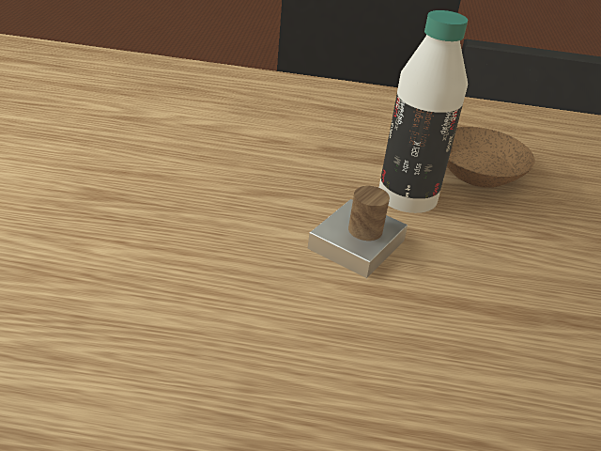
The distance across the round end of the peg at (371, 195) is 0.027 meters.
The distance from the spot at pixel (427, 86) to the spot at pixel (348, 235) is 0.128 meters.
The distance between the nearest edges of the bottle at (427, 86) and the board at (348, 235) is 0.035 meters.
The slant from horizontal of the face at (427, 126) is 90 deg.
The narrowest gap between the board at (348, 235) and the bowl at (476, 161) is 0.101 meters.
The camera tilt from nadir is 53 deg.
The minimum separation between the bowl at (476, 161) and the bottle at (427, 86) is 0.019 meters.
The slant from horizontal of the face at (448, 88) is 68 deg.
